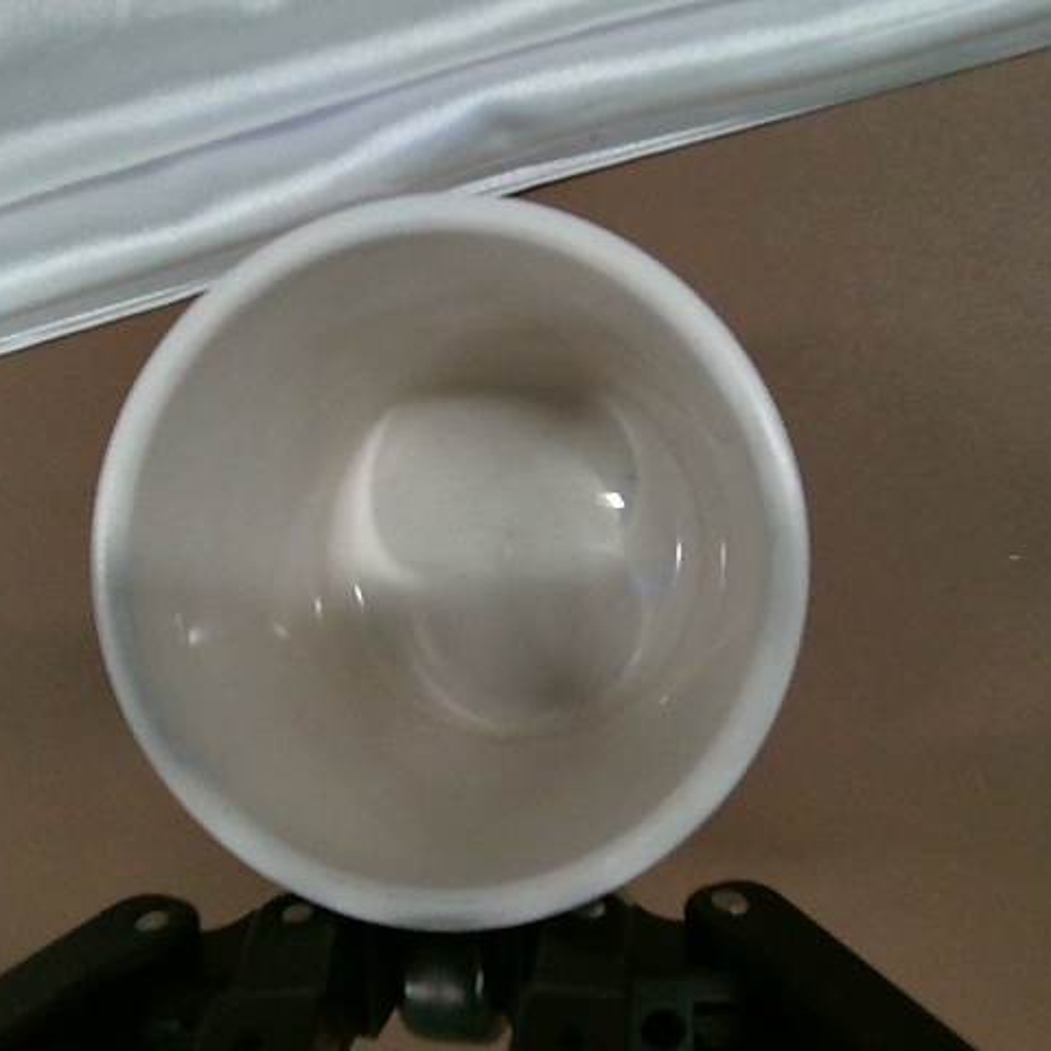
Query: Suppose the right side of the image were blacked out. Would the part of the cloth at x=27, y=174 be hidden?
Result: no
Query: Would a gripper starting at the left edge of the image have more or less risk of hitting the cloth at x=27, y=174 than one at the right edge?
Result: more
